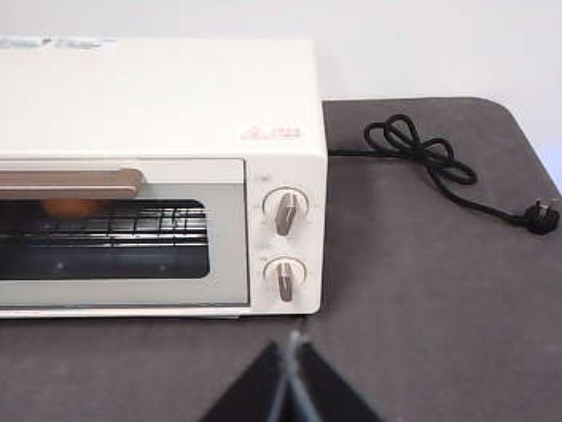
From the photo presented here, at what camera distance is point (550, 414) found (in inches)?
24.02

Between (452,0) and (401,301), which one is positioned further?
(452,0)

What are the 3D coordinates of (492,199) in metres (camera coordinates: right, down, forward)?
(0.253, -0.013, 0.853)

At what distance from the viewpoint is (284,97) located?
621 millimetres

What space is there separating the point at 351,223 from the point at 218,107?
263 mm

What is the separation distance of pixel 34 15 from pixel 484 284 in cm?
64.6

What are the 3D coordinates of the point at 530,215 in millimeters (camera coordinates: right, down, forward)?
(283, 5, 808)

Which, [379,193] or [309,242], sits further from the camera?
[379,193]

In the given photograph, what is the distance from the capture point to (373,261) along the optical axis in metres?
0.759

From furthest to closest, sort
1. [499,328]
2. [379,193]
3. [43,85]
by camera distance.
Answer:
[379,193] > [499,328] > [43,85]

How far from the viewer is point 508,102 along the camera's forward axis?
41.92 inches

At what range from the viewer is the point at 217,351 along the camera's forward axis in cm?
65.8

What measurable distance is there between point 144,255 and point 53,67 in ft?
0.625

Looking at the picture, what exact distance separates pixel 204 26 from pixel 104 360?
0.492 m

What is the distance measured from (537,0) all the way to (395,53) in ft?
0.647

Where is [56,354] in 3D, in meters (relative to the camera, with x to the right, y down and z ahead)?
(-0.202, 0.129, 0.651)

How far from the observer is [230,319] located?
690 mm

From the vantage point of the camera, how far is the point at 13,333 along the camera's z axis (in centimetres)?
66.9

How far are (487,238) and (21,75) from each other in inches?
19.98

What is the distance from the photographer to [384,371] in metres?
0.643

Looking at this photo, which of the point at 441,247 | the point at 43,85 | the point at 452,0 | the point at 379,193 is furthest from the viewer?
the point at 452,0

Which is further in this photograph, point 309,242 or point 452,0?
point 452,0

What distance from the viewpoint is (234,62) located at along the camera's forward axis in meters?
0.672
